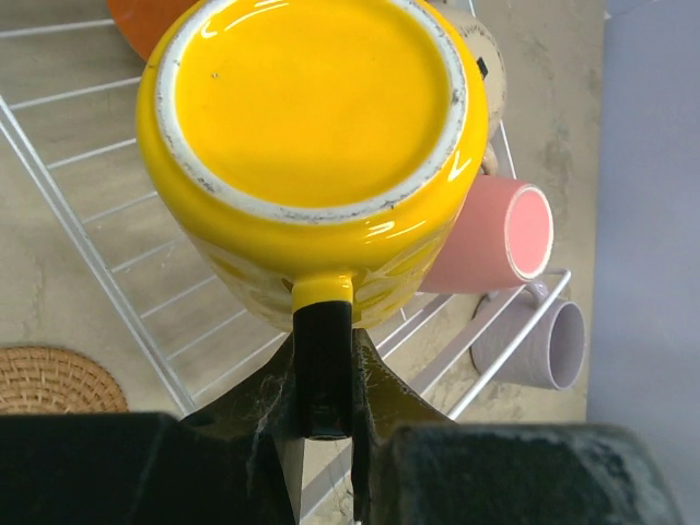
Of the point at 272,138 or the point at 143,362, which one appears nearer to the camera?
the point at 272,138

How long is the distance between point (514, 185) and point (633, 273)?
1.822 feet

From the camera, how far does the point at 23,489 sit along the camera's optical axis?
30mm

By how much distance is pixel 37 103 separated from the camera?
0.215m

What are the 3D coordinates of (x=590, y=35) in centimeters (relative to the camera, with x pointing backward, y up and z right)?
(-65.9, 36.1, 36.7)

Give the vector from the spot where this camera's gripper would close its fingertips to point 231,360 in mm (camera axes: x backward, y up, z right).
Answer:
(-140, -39, -76)

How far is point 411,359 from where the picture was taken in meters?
0.405

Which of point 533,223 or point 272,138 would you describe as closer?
point 272,138

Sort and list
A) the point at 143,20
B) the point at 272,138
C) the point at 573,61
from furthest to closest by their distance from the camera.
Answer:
the point at 573,61 > the point at 143,20 > the point at 272,138

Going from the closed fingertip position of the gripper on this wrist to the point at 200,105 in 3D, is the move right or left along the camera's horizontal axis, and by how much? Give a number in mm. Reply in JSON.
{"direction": "left", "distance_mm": 26}

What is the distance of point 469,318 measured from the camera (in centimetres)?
46.4

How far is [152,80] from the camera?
0.305 feet

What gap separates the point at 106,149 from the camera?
23.7cm

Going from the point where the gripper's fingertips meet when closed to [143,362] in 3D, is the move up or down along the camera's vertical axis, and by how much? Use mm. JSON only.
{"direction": "down", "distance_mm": 33}

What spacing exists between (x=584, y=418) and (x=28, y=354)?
29.09 inches

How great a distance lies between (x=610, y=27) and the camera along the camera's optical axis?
73.5 cm

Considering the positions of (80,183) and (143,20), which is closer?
(143,20)

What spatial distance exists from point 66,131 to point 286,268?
207 millimetres

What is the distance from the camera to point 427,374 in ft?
0.873

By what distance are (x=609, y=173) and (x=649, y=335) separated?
0.883ft

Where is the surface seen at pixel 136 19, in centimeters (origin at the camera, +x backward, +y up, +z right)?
(-19.1, 11.2, -10.0)

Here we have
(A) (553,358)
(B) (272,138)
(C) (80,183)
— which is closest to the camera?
(B) (272,138)

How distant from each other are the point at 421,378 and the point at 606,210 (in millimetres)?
599

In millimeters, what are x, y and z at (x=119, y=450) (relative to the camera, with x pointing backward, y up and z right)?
(-32, -14, -18)

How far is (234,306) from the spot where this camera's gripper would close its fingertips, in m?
0.158

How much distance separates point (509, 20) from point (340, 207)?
1.769ft

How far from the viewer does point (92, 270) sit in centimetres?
22.7
